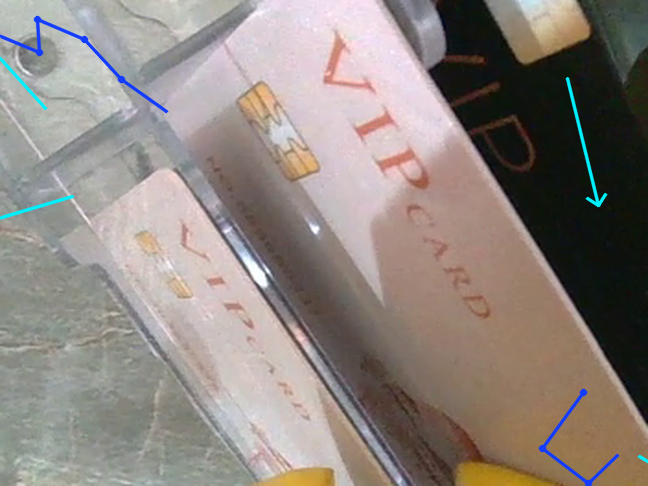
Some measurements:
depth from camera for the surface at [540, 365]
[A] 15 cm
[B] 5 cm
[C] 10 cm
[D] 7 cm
[D]
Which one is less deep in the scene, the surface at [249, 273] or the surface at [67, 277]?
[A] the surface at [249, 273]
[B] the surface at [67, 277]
[A]
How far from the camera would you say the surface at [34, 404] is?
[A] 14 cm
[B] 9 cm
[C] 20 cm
[A]
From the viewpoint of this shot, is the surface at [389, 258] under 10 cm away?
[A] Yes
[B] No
[A]
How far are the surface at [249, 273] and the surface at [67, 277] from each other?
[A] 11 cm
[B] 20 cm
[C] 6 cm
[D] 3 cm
[C]
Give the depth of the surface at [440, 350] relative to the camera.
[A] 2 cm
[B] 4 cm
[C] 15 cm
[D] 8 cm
[D]
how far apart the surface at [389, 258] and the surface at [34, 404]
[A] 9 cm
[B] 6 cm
[A]
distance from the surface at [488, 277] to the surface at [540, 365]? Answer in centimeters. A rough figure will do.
1 cm
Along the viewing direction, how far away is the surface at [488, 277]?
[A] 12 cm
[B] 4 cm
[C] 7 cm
[C]
